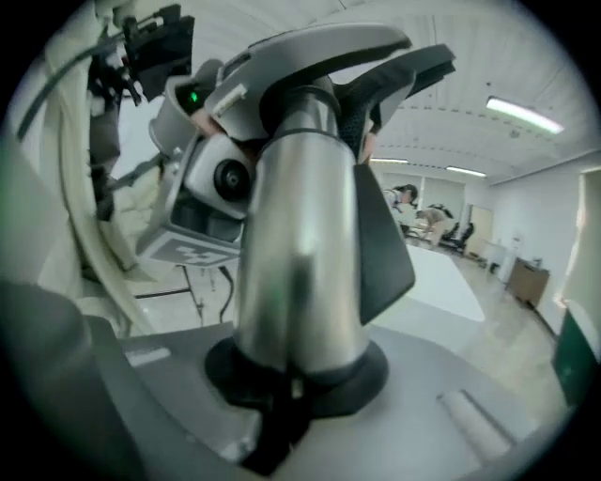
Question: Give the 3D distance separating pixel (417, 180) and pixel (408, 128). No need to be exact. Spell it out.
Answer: Three hundred five centimetres

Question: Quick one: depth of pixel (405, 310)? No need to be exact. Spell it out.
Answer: Sixty-nine centimetres

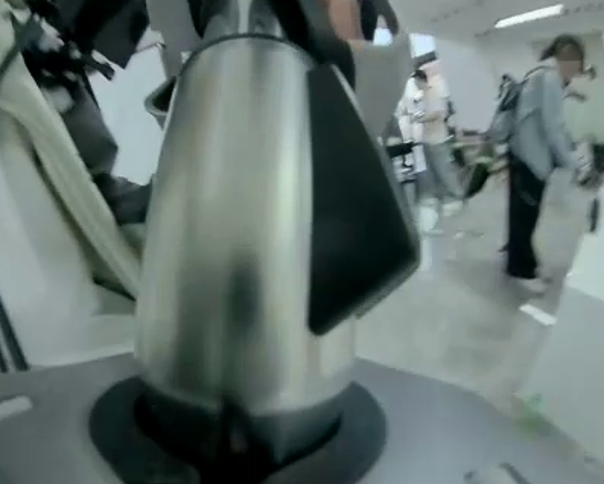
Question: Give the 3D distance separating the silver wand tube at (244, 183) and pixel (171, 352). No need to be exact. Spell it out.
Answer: Four centimetres

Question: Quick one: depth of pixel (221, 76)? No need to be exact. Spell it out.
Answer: Five centimetres

